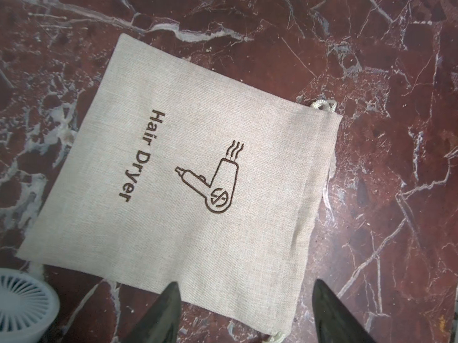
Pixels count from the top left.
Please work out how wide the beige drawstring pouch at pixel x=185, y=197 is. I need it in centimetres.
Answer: 24.7 centimetres
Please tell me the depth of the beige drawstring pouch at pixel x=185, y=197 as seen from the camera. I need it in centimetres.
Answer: 21.0 centimetres
